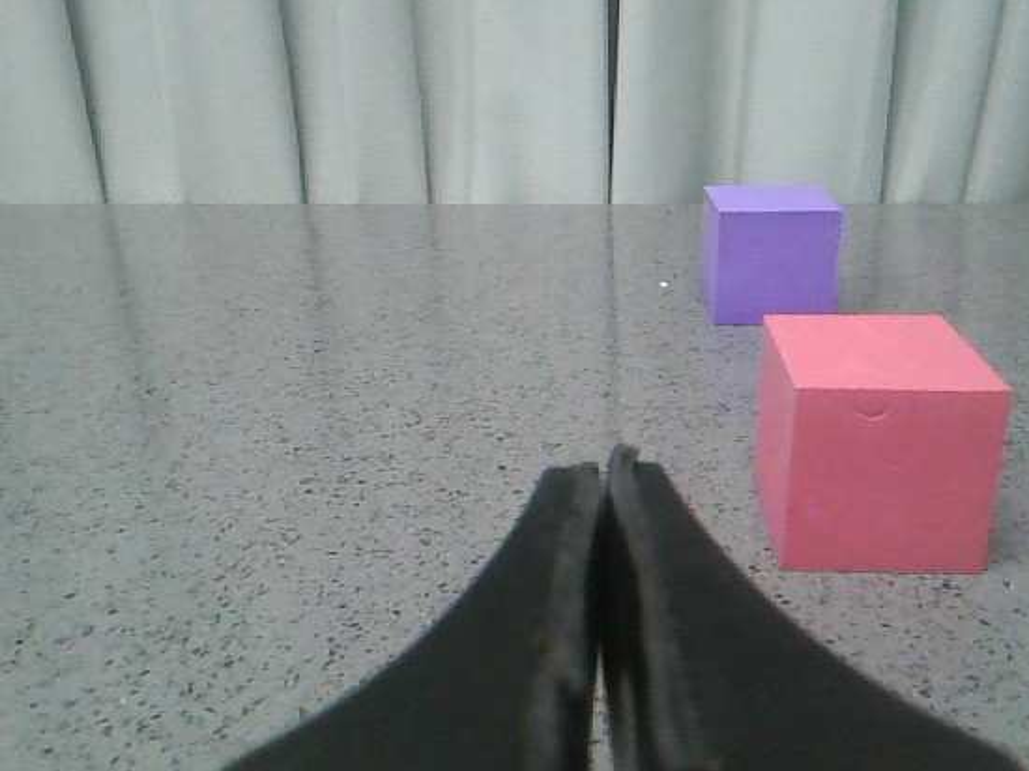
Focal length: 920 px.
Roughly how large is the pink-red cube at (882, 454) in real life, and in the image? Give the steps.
True size ~ 8.0 cm
Edges: (881, 569), (885, 314)
Apparent size = sqrt((885 - 881)**2 + (569 - 314)**2) = 255 px
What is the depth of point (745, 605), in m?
0.08
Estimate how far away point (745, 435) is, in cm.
35.2
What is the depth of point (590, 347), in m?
0.44
